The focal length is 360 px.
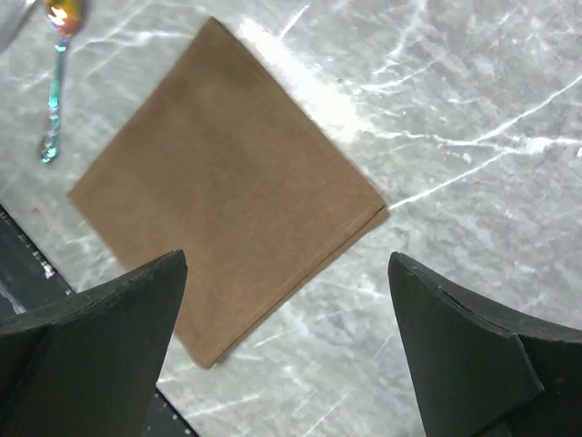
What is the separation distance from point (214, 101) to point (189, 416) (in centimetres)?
33.0

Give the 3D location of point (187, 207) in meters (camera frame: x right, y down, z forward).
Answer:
(-0.110, -0.009, 0.355)

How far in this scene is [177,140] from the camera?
35.3cm

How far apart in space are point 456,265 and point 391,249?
5.6 cm

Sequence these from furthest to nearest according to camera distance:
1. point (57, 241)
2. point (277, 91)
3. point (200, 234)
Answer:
point (57, 241) > point (200, 234) > point (277, 91)

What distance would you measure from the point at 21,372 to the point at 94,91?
1.291ft

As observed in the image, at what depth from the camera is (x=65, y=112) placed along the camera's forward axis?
389 mm

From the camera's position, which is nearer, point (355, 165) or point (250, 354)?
point (355, 165)

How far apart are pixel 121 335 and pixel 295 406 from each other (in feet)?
0.996

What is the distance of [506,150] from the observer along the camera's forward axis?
29.5 centimetres

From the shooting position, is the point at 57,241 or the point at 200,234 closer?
the point at 200,234

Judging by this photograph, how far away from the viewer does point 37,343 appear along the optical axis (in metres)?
0.067

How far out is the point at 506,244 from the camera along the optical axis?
301 millimetres

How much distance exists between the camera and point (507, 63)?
11.44 inches

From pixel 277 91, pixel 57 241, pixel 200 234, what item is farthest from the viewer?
pixel 57 241

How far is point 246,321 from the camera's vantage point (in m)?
0.355

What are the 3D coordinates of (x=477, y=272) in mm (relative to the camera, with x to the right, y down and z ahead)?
(155, 48, 307)

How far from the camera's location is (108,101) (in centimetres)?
37.6

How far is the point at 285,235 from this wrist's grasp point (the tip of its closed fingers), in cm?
18.8

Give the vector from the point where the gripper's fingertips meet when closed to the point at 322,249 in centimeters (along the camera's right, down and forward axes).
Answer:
(2.8, 1.2, 18.1)

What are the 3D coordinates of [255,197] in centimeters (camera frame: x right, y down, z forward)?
(-4.0, -1.9, 34.1)

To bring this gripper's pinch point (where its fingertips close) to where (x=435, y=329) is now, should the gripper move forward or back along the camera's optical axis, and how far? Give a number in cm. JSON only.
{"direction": "back", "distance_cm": 5.0}

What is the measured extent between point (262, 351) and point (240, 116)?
0.761ft

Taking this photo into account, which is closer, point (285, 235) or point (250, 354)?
point (285, 235)

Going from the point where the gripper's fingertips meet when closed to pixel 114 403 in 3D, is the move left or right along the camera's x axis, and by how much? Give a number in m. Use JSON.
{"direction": "left", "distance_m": 0.043}

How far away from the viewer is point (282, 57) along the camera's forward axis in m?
0.331

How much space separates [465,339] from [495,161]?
0.262 meters
